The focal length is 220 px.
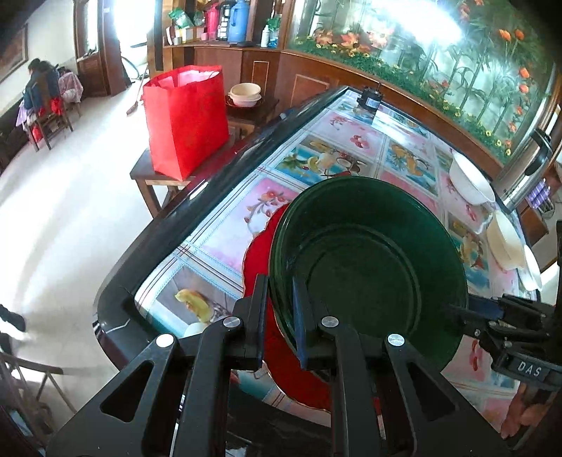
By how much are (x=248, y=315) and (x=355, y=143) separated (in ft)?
1.238

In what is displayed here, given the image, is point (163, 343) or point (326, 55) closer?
point (163, 343)

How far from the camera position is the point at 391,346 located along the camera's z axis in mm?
62

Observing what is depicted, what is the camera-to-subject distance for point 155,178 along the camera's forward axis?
617 mm

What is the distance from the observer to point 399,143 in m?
0.410

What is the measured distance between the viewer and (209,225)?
0.713ft

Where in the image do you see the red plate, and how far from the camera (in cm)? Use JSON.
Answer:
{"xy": [256, 246], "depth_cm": 16.1}

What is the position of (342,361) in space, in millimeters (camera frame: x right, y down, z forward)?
(21, 43, 59)

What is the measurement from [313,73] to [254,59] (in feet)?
1.283

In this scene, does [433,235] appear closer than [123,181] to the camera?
Yes

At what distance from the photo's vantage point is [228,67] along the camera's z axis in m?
1.119

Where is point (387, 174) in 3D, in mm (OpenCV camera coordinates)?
(184, -92, 324)

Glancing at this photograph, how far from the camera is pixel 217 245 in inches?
8.12

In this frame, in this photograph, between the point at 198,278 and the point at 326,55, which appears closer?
the point at 198,278

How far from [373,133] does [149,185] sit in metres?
0.727

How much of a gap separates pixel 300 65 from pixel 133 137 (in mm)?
1516

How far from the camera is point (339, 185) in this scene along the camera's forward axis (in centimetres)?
16.8

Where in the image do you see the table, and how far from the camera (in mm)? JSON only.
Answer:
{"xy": [224, 197], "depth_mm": 243}

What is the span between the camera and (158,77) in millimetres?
476
